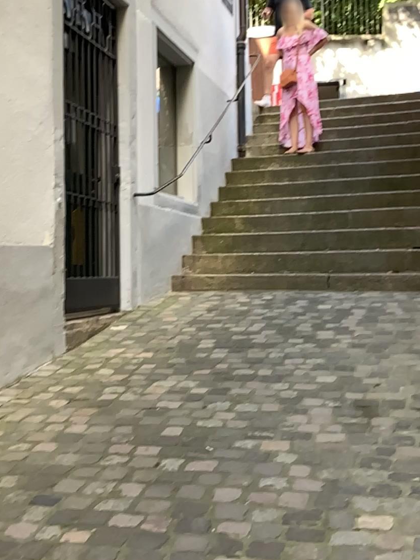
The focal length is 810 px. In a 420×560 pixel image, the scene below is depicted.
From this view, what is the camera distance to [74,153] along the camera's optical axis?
16.1 feet

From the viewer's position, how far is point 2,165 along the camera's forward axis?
382cm

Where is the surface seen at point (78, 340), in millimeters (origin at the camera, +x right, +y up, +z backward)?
(-778, -353, -4835)

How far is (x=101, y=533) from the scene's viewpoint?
2257 millimetres

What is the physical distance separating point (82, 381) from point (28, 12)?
1.89 meters

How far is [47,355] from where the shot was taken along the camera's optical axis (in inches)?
166

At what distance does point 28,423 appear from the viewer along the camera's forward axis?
3237 millimetres

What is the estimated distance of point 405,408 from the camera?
3149 millimetres

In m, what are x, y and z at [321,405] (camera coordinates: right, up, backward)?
(0.44, -0.49, -3.26)

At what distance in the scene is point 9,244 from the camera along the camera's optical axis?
390cm

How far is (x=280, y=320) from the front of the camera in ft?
16.1

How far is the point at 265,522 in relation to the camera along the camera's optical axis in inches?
89.6

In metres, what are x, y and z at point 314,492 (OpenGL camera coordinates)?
(0.30, -0.62, -2.45)
